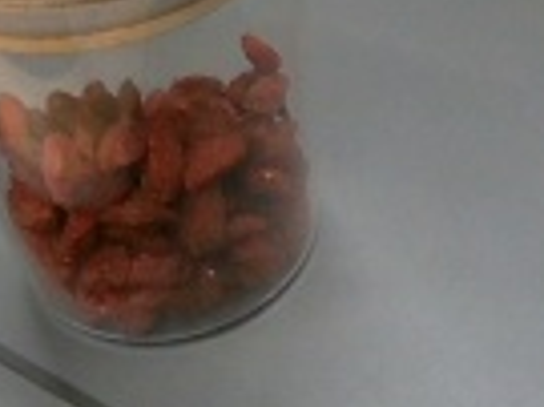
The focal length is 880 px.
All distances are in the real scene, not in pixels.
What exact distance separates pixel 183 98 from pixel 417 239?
70 millimetres

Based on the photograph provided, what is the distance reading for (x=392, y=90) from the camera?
213 millimetres

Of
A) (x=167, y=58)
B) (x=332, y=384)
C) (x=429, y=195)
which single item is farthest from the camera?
(x=429, y=195)

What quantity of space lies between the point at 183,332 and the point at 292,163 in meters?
0.039

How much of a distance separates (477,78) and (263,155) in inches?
3.34

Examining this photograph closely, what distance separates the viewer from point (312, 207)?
18.1 cm

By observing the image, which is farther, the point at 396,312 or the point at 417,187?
the point at 417,187

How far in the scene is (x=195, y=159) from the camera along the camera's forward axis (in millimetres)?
142

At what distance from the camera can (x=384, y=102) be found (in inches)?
8.29

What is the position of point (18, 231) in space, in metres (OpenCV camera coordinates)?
(-0.045, 0.005, 0.158)

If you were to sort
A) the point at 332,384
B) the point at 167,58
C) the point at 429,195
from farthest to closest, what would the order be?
the point at 429,195 → the point at 332,384 → the point at 167,58

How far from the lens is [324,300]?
174mm

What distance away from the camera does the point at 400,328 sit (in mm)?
169

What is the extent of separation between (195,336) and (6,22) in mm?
76

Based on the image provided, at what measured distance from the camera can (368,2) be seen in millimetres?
237

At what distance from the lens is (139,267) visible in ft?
0.506

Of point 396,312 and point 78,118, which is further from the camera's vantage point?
point 396,312

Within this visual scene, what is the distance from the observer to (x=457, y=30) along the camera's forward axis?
227mm

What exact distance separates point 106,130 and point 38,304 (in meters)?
0.061

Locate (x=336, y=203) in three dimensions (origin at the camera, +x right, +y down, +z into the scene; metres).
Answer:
(0.014, 0.000, 0.191)

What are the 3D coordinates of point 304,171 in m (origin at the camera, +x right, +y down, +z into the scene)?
(0.006, -0.006, 0.168)

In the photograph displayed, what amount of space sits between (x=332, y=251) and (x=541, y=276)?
0.043 m
